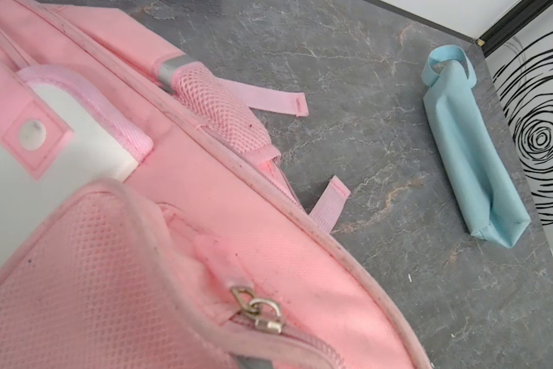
Reading the picture as a north-up map, is the pink strap at x=271, y=100 further north than the light-blue pouch at x=491, y=206?
Answer:
Yes
Scanning the image from left to right, is the pink strap at x=271, y=100 passed before the light-blue pouch at x=491, y=206?
Answer:
Yes
In a horizontally flipped copy of this image, which side of the pink strap at x=271, y=100 would the light-blue pouch at x=491, y=206 be on, right or left?
Answer:
Left
